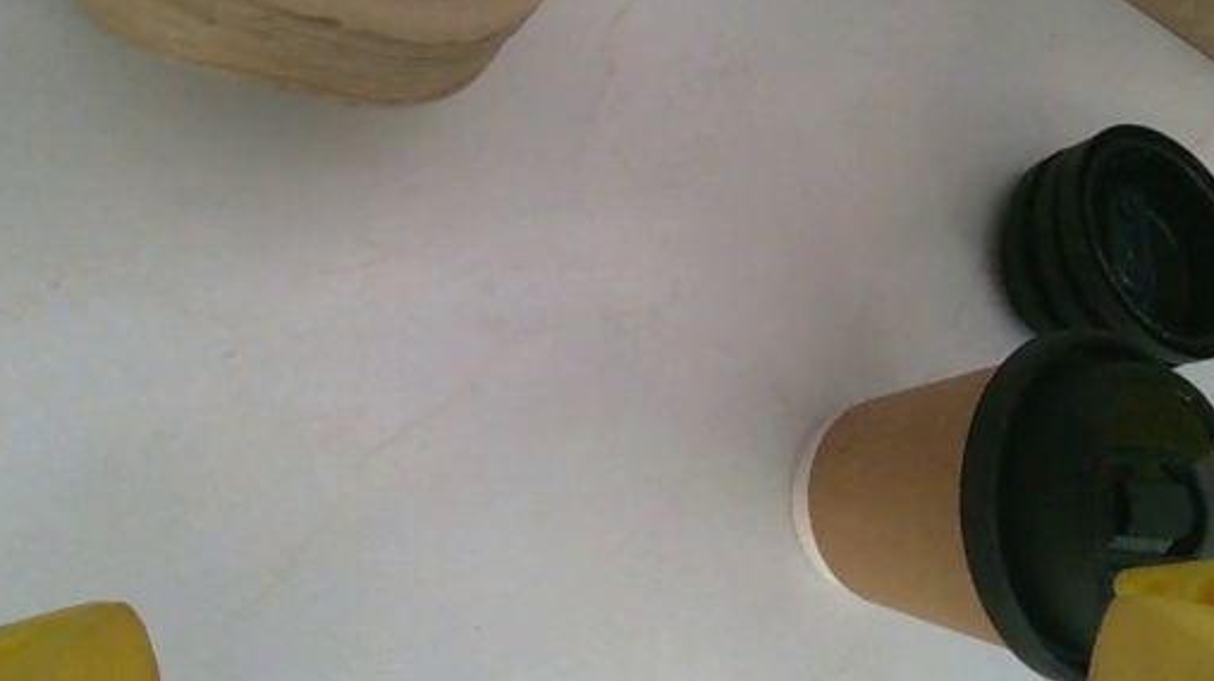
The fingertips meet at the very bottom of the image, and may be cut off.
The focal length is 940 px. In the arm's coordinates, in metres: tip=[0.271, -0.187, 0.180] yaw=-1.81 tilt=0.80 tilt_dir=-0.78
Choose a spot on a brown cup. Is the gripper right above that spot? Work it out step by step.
Brown cup: at (904, 502)
Going straight down, the gripper lands at: (323, 564)
Gap right in the picture ~ 0.137 m
Gap up in the picture ~ 0.014 m
Picture right, in the arm's axes = (cos(yaw), sin(yaw)) = (cos(-1.81), sin(-1.81)) = (-0.237, -0.972)
Picture up, in the arm's axes = (-sin(yaw), cos(yaw)) = (0.972, -0.237)
Move = gap right * picture right + gap up * picture up = 0.137 * (-0.237, -0.972) + 0.014 * (0.972, -0.237) = (-0.019, -0.136) m
Goal = tip + move = (0.271, -0.187) + (-0.019, -0.136) = (0.252, -0.323) m
Length of the move = sqrt((-0.019)**2 + (-0.136)**2) = 0.137 m
Lined up (within 0.02 m)? 0.137 >= 0.02, so no
